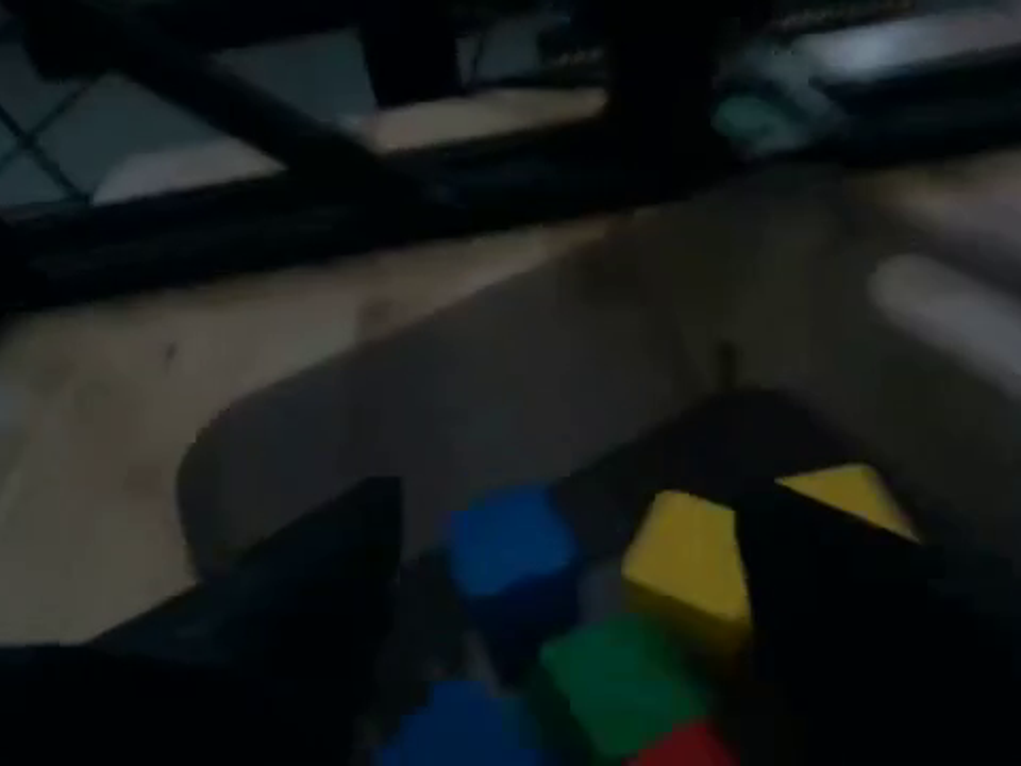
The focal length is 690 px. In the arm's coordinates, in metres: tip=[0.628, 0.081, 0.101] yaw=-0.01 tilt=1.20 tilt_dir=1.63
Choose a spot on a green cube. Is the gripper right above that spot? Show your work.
Green cube: at (603, 675)
Where the gripper would land: (604, 669)
Offset right in the image ~ -0.001 m
Offset up in the image ~ -0.001 m
Image right, in the arm's axes = (cos(yaw), sin(yaw)) = (cos(-0.01), sin(-0.01)) = (1.000, -0.010)
Image up, in the arm's axes = (-sin(yaw), cos(yaw)) = (0.010, 1.000)
Move = offset right * image right + offset up * image up = -0.001 * (1.000, -0.010) + (-0.001) * (0.010, 1.000) = (-0.001, -0.001) m
New position = tip + move = (0.628, 0.081) + (-0.001, -0.001) = (0.627, 0.080) m
Length of the move = sqrt((-0.001)**2 + (-0.001)**2) = 0.001 m
Lined up (within 0.02 m)? 0.001 < 0.02, so yes
